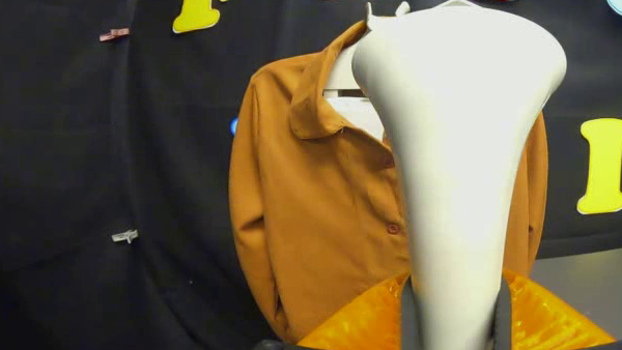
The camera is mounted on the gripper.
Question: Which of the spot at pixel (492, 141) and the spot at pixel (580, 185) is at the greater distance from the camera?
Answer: the spot at pixel (580, 185)

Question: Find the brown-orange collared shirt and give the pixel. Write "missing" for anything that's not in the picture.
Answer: (311, 206)

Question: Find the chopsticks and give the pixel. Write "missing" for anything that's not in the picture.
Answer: missing

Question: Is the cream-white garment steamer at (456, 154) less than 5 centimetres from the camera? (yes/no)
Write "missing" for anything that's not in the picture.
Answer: no

